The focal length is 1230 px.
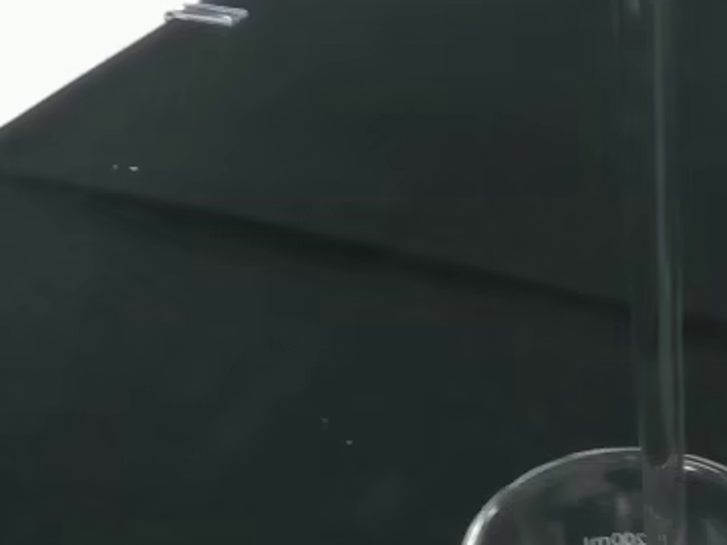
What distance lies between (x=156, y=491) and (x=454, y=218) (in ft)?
0.589

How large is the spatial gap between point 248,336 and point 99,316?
0.064 m

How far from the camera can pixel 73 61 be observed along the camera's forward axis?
2509 mm

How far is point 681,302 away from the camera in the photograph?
448 mm

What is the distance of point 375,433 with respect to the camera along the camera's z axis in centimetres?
41.2

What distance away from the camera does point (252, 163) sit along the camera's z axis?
57.5 centimetres

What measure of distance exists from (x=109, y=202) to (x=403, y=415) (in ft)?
0.680

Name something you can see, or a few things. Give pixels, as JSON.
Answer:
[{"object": "thin clear glass rod", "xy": [655, 214]}]

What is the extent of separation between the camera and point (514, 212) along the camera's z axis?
1.686ft

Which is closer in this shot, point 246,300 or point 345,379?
point 345,379

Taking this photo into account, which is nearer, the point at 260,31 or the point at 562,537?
the point at 562,537

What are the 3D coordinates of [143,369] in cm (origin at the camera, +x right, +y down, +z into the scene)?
(-8.0, 3.6, 45.8)

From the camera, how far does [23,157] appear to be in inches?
23.86

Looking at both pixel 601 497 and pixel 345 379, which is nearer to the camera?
pixel 601 497

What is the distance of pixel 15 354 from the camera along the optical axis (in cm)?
47.6

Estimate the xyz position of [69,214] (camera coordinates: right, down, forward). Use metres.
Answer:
(-0.129, -0.026, 0.557)

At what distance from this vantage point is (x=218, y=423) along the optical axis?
1.404 ft

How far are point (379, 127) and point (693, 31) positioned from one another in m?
0.180
